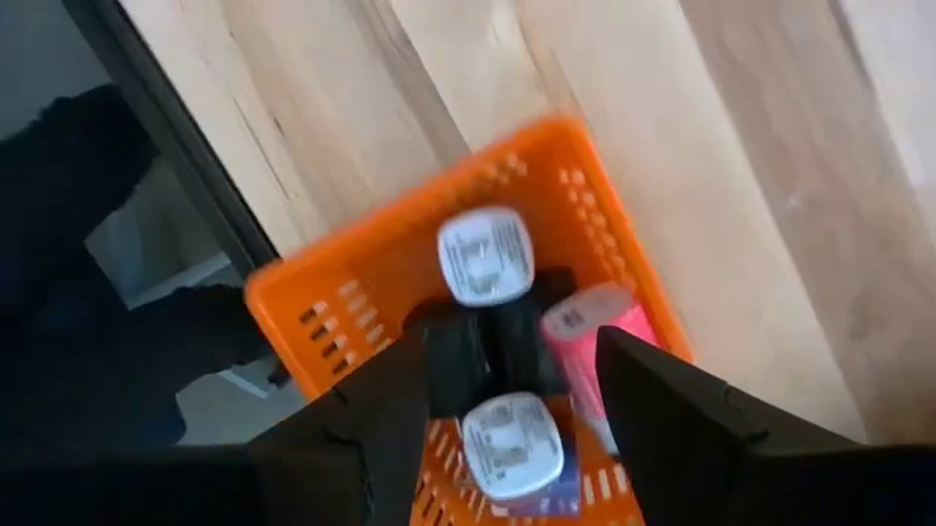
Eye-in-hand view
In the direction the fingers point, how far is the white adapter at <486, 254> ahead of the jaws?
51 millimetres more.

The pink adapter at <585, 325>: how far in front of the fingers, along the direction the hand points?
34 millimetres in the pointing direction.

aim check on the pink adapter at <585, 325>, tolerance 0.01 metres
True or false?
false

